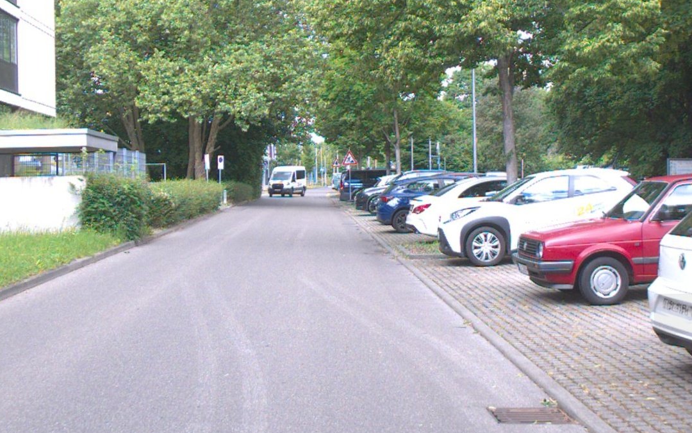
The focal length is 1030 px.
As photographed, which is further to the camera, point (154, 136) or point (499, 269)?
point (154, 136)

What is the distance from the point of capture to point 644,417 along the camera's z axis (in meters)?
6.71

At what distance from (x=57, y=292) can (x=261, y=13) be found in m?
45.3

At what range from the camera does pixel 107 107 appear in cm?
5871

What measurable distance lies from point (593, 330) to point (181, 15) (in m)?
44.8

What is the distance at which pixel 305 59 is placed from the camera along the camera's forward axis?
5339cm

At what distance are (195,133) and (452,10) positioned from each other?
43.1m

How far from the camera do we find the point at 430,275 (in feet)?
53.7

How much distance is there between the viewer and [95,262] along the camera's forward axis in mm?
18713

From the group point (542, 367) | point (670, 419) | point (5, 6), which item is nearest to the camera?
point (670, 419)

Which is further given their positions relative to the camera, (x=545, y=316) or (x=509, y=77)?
(x=509, y=77)

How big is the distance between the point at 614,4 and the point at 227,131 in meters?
48.0

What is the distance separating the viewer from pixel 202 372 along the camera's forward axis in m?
8.44

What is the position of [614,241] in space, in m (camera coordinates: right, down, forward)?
(3.09, 0.27, 12.03)

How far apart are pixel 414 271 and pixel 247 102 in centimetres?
3659

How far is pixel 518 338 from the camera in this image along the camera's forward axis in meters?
10.0

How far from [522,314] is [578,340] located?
1.82 meters

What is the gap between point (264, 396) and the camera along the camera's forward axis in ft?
24.5

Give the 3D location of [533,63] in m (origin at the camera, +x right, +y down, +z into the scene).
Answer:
(4.11, -3.19, 22.68)

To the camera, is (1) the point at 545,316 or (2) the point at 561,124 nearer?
(1) the point at 545,316

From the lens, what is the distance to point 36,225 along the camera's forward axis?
23023 millimetres

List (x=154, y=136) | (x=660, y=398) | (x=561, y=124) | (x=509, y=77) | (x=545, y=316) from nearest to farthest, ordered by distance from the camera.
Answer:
1. (x=660, y=398)
2. (x=545, y=316)
3. (x=509, y=77)
4. (x=561, y=124)
5. (x=154, y=136)

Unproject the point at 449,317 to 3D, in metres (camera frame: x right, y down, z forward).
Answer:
(1.17, 1.09, 11.74)
